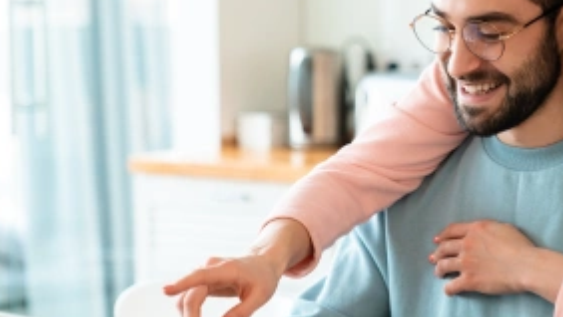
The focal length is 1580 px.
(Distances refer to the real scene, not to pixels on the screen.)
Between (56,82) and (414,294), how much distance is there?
2183mm

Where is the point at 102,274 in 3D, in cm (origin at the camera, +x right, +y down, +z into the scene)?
(-44, 29, 396)

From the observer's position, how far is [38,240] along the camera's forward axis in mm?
3837

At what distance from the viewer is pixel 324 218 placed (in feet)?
5.73

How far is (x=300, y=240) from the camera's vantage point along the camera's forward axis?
173 centimetres

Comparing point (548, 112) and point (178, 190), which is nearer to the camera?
point (548, 112)

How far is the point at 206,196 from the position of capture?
3494 mm

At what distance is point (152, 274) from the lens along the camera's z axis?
363 cm

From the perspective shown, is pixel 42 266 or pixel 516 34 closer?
pixel 516 34

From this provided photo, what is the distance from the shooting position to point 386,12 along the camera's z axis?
3847mm

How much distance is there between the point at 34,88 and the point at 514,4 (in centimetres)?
228

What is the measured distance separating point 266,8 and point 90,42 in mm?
436

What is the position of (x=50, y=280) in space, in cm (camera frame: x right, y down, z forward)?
(-56, 30, 387)

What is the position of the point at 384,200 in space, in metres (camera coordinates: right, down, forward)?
(0.12, 0.05, 1.78)

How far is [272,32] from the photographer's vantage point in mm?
3940

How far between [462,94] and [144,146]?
2.42m

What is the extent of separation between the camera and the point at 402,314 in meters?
1.76

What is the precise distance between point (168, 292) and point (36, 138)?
235 cm

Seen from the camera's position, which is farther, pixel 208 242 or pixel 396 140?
pixel 208 242

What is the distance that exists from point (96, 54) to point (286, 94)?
0.48 metres

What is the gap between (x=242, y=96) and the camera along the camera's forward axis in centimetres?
387
